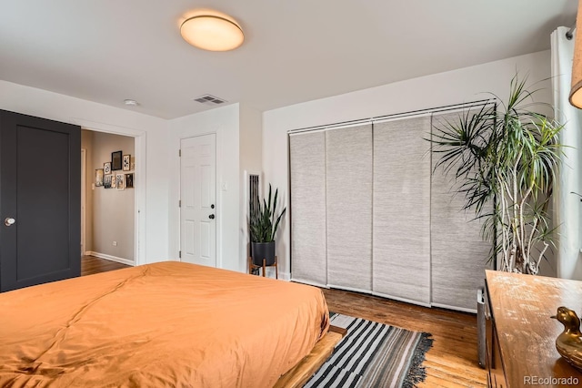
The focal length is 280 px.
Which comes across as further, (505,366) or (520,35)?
(520,35)

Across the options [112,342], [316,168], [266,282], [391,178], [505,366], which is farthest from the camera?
[316,168]

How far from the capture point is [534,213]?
2.19 m

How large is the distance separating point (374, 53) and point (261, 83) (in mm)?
1238

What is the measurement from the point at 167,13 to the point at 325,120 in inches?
85.3

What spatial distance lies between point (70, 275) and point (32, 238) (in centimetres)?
60

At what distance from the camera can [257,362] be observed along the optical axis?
46.0 inches

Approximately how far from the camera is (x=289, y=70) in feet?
9.21

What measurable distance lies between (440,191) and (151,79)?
3.24 meters

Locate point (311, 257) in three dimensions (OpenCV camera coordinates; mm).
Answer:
(271, 838, 3766)

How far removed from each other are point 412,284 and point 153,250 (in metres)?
3.74

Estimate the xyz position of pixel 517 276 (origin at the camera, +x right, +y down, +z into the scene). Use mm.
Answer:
(1078, 391, 1350)

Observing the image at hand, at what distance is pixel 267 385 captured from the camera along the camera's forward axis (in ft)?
3.97

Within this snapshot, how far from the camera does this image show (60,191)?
3318mm

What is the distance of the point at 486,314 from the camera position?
1554mm

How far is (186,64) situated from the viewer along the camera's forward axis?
2652mm

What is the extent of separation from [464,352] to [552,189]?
1399 mm

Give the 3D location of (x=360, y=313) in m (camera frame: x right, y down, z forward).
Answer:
(0.70, 1.20, 2.85)

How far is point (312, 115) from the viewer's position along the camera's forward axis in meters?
3.76

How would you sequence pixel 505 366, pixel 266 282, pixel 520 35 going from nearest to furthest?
1. pixel 505 366
2. pixel 266 282
3. pixel 520 35

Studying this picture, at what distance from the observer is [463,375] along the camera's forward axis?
185 cm

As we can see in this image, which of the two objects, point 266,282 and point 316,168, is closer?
point 266,282

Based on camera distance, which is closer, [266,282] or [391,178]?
[266,282]
